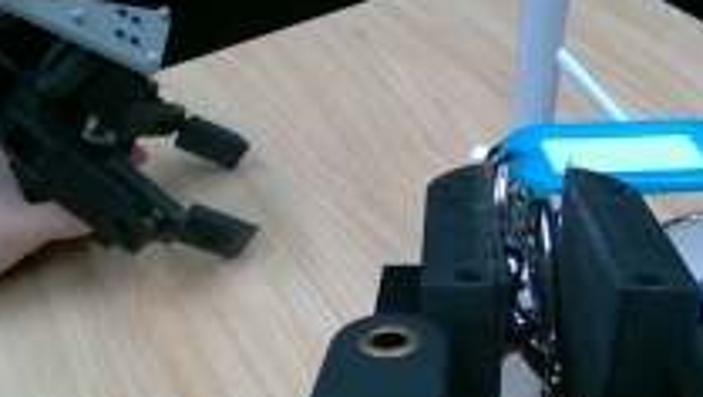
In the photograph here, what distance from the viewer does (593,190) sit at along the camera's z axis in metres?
0.094

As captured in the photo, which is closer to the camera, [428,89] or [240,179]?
[240,179]

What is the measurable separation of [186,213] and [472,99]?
0.729 ft

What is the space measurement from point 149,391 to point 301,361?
0.072 m

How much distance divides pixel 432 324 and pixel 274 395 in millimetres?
298

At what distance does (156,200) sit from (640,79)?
0.343 meters

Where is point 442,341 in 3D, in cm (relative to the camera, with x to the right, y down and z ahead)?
(0.9, 1.4, 7.2)

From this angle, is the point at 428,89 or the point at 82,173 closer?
the point at 82,173

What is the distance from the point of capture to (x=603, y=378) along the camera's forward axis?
0.249ft

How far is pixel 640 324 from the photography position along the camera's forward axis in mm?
72

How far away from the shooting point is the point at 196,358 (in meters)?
0.380

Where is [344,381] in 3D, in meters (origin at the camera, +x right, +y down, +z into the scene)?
(0.000, 0.017, 0.067)

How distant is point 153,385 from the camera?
1.222ft

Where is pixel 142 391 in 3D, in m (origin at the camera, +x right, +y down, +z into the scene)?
(-0.098, 0.093, 0.370)

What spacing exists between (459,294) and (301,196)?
38.5 centimetres

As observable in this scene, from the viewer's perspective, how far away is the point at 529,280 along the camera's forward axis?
10.0 centimetres

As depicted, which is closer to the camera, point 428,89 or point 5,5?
point 5,5

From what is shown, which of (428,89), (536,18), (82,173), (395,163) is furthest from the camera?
(428,89)

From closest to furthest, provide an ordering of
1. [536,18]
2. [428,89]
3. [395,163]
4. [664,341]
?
[664,341] < [536,18] < [395,163] < [428,89]

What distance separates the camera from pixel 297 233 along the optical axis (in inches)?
17.16

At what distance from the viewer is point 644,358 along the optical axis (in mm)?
73

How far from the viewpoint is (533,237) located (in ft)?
0.340

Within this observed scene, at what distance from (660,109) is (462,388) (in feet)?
1.505
